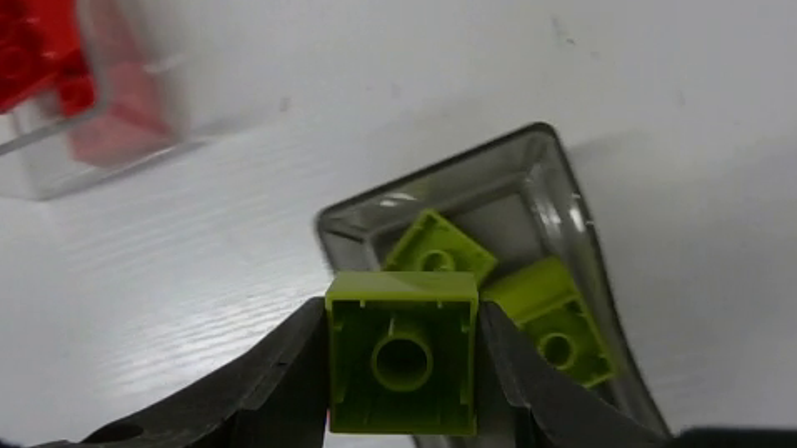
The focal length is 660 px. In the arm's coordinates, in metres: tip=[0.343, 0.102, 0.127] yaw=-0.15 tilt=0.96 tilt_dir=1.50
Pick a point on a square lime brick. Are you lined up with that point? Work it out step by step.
Square lime brick: pixel (401, 325)
Where the gripper would land if lowered straight down: (402, 317)
Error right in the picture: about 0.002 m
Error up in the picture: about -0.002 m
Picture right, in the arm's axes = (cos(yaw), sin(yaw)) = (cos(-0.15), sin(-0.15)) = (0.989, -0.149)
Picture up, in the arm's axes = (-sin(yaw), cos(yaw)) = (0.149, 0.989)
Move = error right * picture right + error up * picture up = 0.002 * (0.989, -0.149) + (-0.002) * (0.149, 0.989) = (0.002, -0.002) m
Target = tip + move = (0.343, 0.102) + (0.002, -0.002) = (0.345, 0.100) m
Distance to move = sqrt(0.002^2 + (-0.002)^2) = 0.003 m
Lined up (within 0.02 m)? 0.003 < 0.02, so yes
